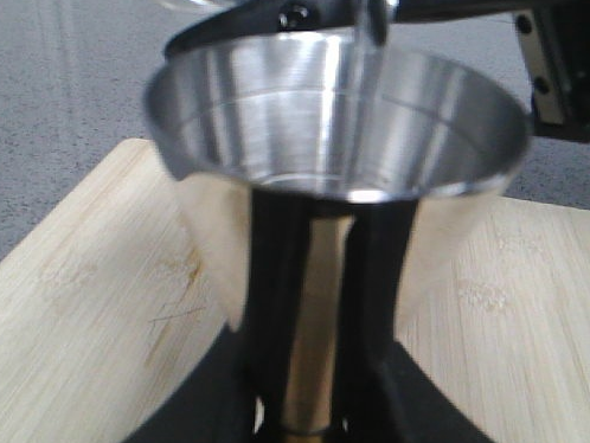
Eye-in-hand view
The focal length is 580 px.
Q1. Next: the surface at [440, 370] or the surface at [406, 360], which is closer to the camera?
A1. the surface at [406, 360]

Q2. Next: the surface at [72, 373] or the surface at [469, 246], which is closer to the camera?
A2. the surface at [72, 373]

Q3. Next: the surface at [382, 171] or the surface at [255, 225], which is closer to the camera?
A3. the surface at [255, 225]

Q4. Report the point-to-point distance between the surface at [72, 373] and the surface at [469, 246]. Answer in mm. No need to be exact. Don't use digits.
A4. one hundred seventy-one millimetres

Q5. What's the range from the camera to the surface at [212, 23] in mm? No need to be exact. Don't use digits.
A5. ninety-five millimetres

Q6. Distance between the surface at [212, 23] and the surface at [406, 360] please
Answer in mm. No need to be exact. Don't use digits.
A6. sixty-three millimetres

